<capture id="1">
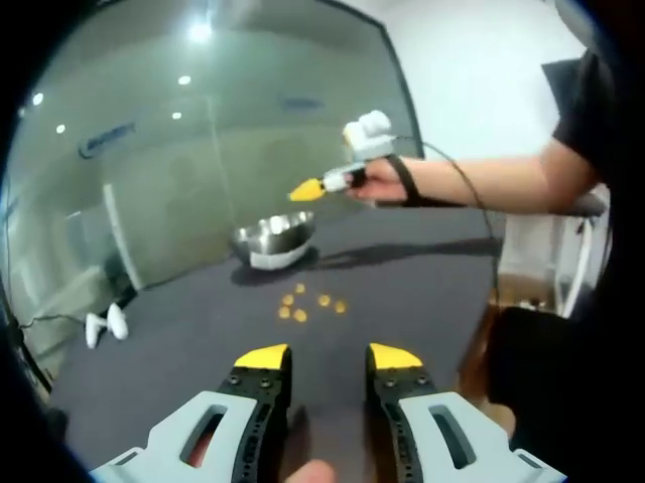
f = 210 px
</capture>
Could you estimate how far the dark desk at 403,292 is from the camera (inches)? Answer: 10.6 in
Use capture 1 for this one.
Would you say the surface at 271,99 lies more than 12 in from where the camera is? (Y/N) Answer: Y
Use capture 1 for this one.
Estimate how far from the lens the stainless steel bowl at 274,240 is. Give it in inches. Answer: 14.6 in
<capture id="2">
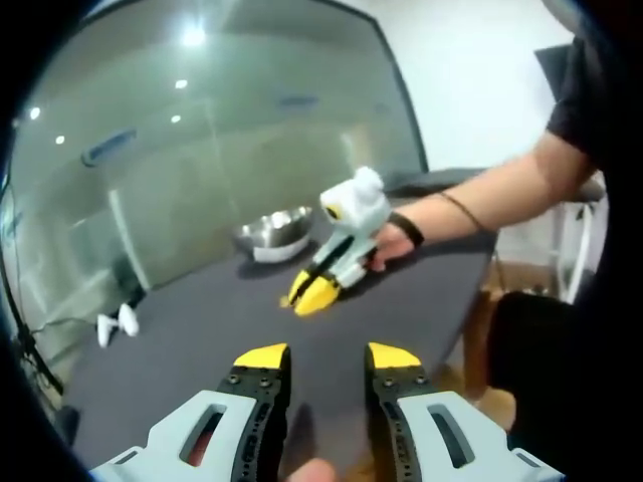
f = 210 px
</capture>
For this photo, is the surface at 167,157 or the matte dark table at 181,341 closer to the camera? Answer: the matte dark table at 181,341
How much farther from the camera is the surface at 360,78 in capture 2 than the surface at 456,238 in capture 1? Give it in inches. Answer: 23.0 in
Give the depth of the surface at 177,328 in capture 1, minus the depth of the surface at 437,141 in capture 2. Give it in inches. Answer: -39.6 in
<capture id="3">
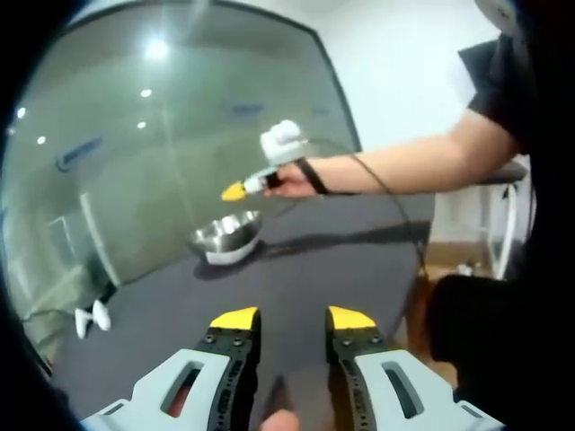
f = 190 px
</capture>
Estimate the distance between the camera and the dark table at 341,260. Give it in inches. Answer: 12.5 in
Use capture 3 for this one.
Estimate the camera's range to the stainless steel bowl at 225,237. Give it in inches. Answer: 14.6 in
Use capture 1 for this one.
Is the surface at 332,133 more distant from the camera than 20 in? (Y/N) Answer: Y
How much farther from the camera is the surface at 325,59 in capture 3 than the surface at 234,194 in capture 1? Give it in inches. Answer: 21.3 in
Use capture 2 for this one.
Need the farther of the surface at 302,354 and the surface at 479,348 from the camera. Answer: the surface at 479,348
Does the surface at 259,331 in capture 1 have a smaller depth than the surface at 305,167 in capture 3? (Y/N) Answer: Y
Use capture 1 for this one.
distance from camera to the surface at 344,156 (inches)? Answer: 37.7 in
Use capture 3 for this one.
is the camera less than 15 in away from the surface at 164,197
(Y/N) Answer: N
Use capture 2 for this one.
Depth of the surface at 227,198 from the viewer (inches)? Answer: 27.1 in
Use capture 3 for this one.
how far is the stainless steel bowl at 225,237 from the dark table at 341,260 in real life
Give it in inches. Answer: 9.1 in
